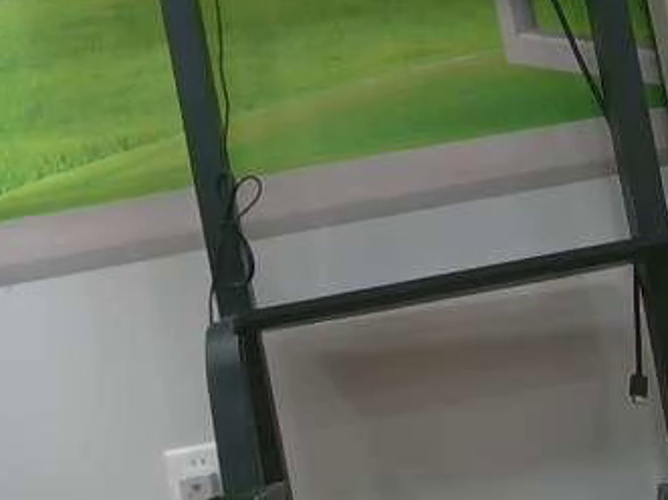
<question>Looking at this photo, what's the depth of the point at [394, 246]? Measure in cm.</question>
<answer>109.5 cm.</answer>
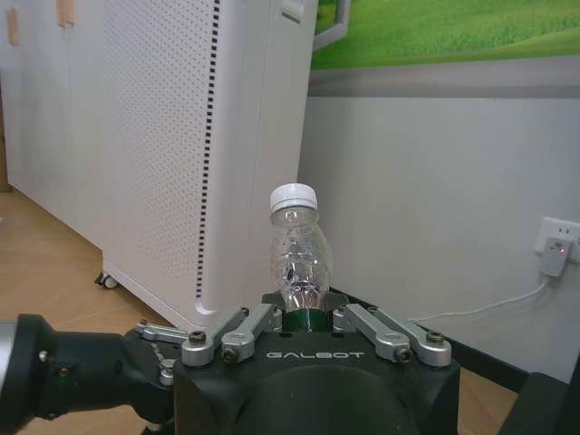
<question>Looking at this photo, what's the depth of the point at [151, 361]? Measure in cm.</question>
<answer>24.6 cm.</answer>
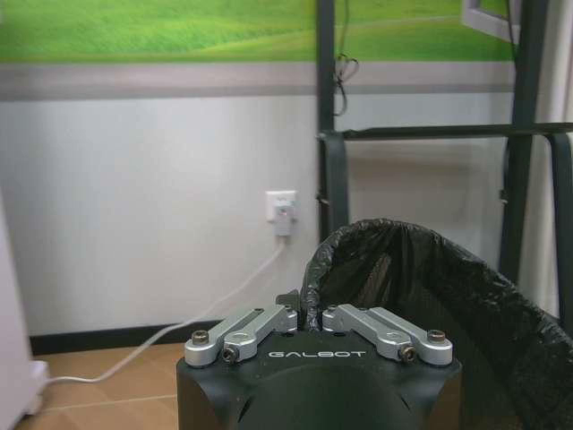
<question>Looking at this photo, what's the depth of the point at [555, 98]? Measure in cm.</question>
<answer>91.0 cm.</answer>
